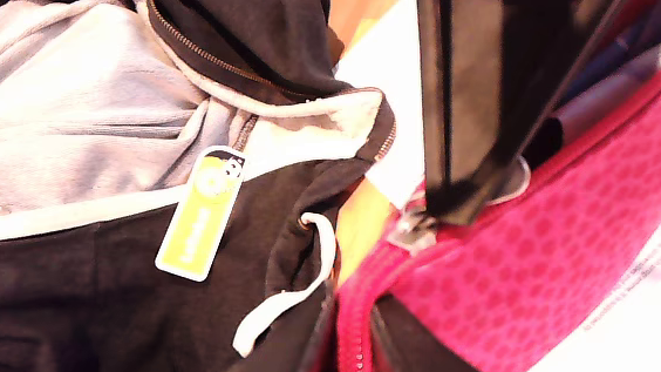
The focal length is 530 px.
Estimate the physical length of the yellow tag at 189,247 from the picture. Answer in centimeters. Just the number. 10.1
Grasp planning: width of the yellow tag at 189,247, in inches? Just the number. 1.4
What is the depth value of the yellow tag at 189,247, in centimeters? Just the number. 37.3
